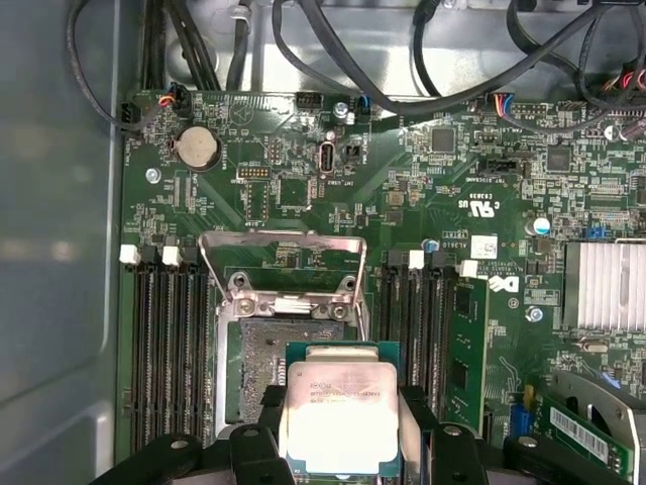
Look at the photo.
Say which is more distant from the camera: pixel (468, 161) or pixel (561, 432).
pixel (468, 161)

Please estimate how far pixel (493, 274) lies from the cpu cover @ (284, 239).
10.6 centimetres

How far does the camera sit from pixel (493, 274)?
20.0 centimetres

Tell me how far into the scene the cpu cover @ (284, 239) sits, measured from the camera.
20.2 centimetres

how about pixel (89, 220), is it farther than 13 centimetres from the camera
yes

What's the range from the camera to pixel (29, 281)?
14.7 centimetres

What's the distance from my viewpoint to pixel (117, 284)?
20.2 centimetres

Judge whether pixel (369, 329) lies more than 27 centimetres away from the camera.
no

